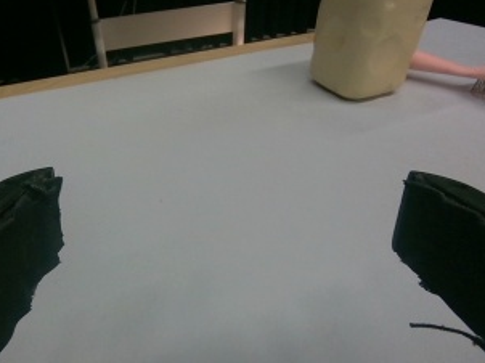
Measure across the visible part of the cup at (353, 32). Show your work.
Real span ≈ 10.2 cm
Opposite edges: (315, 26), (418, 43)
Span in the image = sqrt((418 - 315)^2 + (43 - 26)^2) = 104 px
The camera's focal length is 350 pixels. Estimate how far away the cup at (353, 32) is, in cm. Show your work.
Distance from the camera = focal length * real span / span in the image = 350 * 10.2 / 104 = 34.3 cm
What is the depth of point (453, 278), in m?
0.075
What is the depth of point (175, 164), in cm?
29.1
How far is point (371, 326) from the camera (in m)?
0.175
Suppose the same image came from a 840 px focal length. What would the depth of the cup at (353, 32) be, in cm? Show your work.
Distance from the camera = focal length * real span / span in the image = 840 * 10.2 / 104 = 82.4 cm
